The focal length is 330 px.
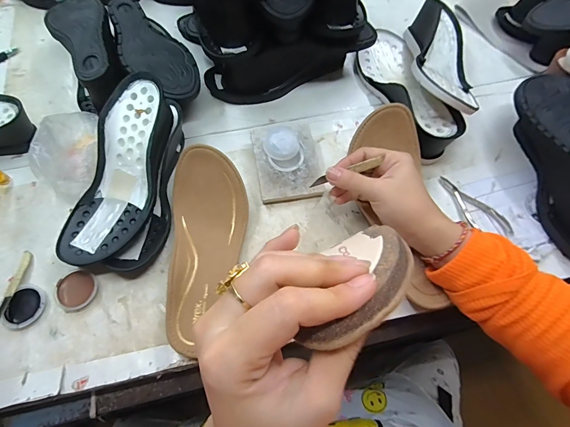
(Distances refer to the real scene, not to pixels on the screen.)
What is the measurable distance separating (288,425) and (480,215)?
1.293 feet

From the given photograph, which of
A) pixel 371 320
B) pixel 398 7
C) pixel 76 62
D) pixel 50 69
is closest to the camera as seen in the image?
pixel 371 320

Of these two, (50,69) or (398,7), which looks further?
(398,7)

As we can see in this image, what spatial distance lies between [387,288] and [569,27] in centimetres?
58.1

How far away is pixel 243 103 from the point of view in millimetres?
501

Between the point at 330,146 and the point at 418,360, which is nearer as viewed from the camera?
the point at 330,146

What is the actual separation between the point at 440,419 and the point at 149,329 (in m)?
0.440

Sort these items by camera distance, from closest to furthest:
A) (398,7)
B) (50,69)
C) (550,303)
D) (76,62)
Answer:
(550,303), (76,62), (50,69), (398,7)

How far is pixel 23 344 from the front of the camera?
12.11 inches

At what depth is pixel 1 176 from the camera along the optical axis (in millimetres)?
384

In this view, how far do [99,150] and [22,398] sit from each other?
0.259 m

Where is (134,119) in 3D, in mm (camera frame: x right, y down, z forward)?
(-172, -107, 360)

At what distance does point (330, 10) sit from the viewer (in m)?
0.441

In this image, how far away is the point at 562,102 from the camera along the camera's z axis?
1.444ft

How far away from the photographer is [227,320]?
14.6 centimetres

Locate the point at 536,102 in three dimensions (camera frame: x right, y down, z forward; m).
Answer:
(0.297, -0.132, 0.440)

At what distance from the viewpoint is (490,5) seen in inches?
24.92

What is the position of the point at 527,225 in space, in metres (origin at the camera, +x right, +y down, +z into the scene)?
(0.288, 0.015, 0.436)

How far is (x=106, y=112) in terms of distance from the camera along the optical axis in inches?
13.87

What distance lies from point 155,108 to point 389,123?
0.268 m

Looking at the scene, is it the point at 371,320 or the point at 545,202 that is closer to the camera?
the point at 371,320

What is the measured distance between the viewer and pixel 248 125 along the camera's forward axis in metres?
0.479

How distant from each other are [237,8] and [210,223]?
0.259 metres
